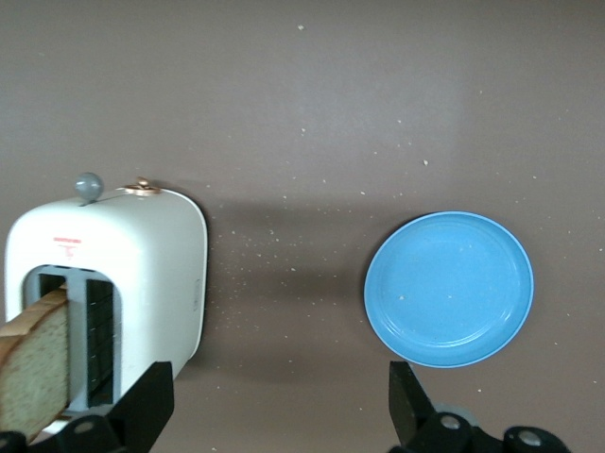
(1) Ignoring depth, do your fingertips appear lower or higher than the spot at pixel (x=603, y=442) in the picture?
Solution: Higher
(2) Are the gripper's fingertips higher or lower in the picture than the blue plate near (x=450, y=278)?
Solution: Lower
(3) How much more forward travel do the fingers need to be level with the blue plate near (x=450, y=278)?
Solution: Around 28.5 centimetres
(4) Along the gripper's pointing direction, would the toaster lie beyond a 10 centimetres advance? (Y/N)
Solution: Y
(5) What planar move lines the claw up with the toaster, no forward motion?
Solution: Left 13.8 centimetres, up 3.6 centimetres
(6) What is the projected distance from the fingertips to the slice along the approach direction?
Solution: Around 11.9 centimetres
